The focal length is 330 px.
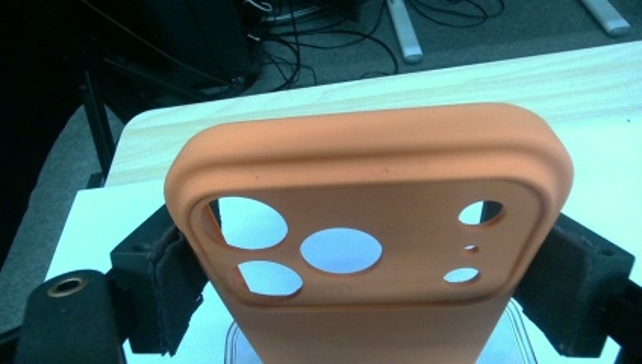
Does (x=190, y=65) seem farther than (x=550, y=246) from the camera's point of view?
Yes

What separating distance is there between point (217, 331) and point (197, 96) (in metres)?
1.110

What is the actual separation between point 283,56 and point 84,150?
2.733ft

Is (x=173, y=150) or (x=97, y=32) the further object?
(x=97, y=32)

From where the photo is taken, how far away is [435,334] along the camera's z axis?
3.42 inches

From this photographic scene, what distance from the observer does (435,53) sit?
1300 millimetres

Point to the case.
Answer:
[364, 228]

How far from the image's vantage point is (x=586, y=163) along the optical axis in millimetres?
213

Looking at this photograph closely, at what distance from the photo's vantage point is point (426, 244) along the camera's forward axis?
0.064 metres

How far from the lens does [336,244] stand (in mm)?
201

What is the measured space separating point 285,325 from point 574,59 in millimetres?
344

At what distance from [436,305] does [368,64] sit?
133.2 centimetres

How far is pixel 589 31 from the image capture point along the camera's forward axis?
1.272 meters

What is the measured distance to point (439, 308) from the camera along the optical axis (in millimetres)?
78

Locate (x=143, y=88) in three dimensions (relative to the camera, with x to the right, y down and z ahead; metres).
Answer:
(-0.589, -0.308, 1.089)

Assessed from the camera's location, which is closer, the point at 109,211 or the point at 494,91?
the point at 109,211

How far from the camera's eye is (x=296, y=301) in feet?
0.261

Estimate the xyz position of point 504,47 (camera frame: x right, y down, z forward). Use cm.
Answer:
(72.9, -52.3, 127.8)
